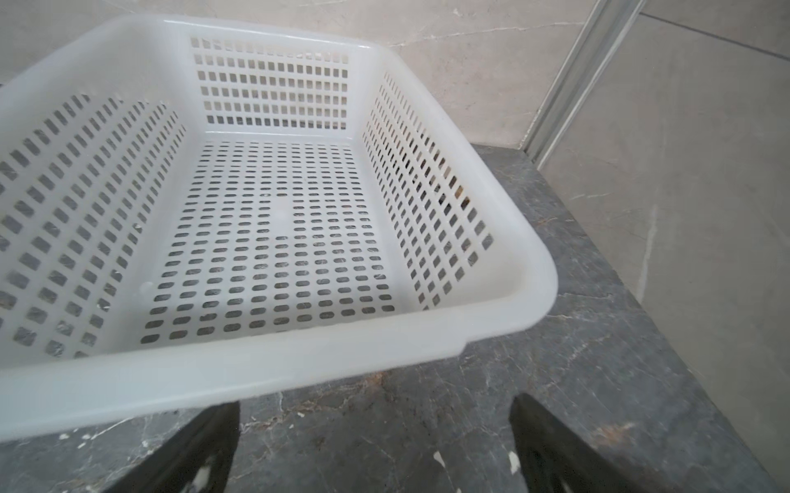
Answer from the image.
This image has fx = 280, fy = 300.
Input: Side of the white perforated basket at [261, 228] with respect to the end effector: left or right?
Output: left
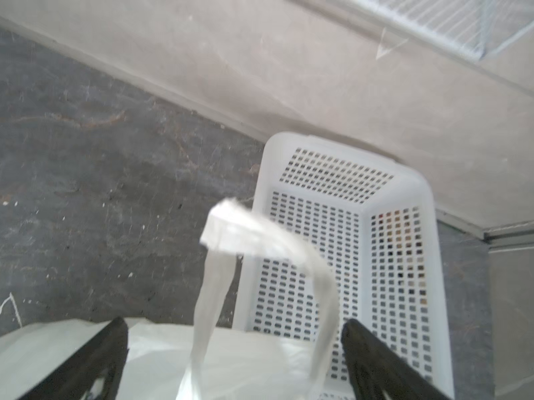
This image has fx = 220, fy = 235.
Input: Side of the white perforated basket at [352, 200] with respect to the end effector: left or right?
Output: right
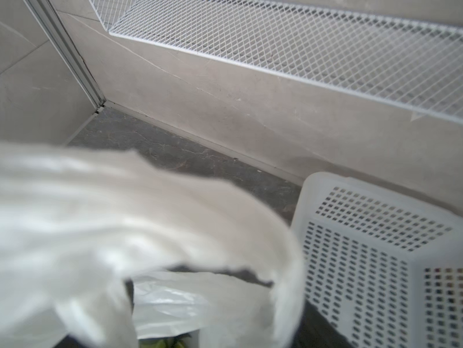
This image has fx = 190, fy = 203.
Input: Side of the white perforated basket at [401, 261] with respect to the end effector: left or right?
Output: right
